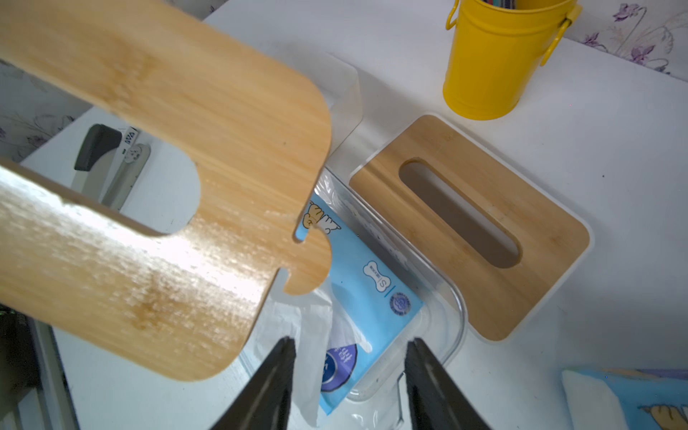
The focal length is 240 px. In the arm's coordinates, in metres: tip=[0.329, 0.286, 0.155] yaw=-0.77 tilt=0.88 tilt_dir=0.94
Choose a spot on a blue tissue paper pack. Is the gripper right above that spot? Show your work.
Blue tissue paper pack: pixel (381, 303)
Going straight down, the gripper lands at: (365, 340)
Offset right in the picture ~ 0.012 m
Offset up in the picture ~ 0.024 m
Picture right, in the arm's axes = (cos(yaw), sin(yaw)) = (cos(-0.77), sin(-0.77)) = (0.718, -0.696)
Picture up, in the arm's axes = (-sin(yaw), cos(yaw)) = (0.696, 0.718)
Move = offset right * picture right + offset up * picture up = 0.012 * (0.718, -0.696) + 0.024 * (0.696, 0.718) = (0.025, 0.009) m
Goal = tip + move = (0.329, 0.286) + (0.025, 0.009) = (0.354, 0.295) m
Distance to move = sqrt(0.025**2 + 0.009**2) = 0.027 m
Lined up (within 0.02 m)? 0.027 >= 0.02, so no
